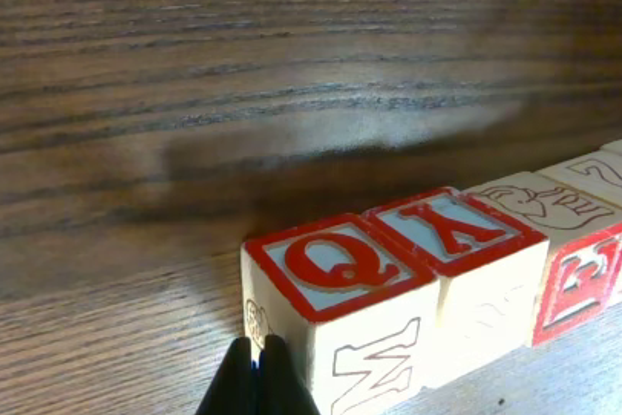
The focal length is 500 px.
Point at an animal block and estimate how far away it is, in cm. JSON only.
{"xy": [585, 225], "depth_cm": 11.3}
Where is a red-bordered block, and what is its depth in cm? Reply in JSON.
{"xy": [333, 264], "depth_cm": 9.8}
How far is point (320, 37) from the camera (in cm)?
9.6
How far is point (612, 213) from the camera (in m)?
0.118
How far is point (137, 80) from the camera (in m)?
0.084
